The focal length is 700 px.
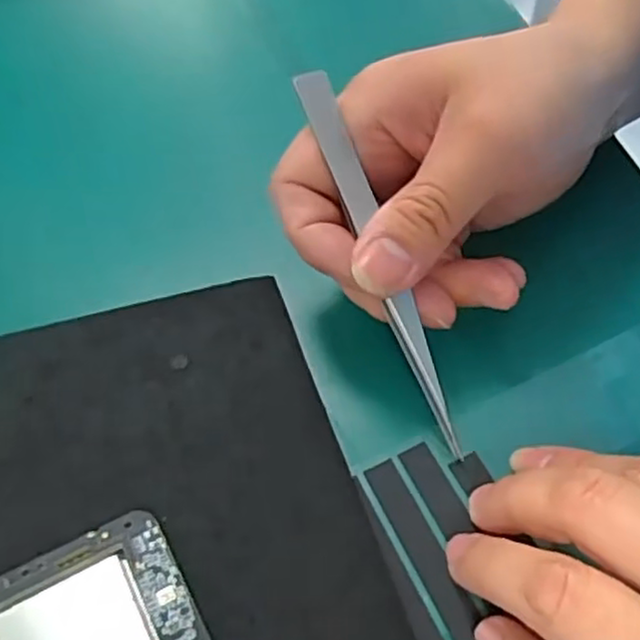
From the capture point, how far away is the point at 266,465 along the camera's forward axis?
0.683 ft

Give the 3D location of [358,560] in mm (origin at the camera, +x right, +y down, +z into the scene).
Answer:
(11, 65, 193)

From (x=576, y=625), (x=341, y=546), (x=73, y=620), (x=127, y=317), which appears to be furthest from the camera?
(x=127, y=317)

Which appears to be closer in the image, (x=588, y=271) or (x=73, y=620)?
(x=73, y=620)

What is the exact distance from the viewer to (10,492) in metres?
0.20

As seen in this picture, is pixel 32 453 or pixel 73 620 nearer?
pixel 73 620

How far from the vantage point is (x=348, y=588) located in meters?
0.19

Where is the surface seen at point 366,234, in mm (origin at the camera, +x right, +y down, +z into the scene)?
(14, -25, 201)

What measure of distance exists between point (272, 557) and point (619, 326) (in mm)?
139

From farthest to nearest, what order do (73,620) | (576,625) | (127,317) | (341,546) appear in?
(127,317), (341,546), (73,620), (576,625)

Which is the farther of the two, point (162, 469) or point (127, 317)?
point (127, 317)

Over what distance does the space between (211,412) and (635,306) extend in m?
0.15

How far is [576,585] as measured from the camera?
151 millimetres

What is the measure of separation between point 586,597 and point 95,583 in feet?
0.38

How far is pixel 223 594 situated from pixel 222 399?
0.188 ft

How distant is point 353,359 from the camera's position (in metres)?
0.24

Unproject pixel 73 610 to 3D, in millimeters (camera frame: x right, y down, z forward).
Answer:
(-59, 70, 175)

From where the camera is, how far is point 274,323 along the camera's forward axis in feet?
0.77

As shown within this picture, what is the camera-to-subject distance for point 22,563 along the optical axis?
0.601 ft

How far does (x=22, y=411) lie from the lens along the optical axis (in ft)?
0.69

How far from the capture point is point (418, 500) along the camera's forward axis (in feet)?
0.69

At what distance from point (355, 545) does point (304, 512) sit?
0.02 metres
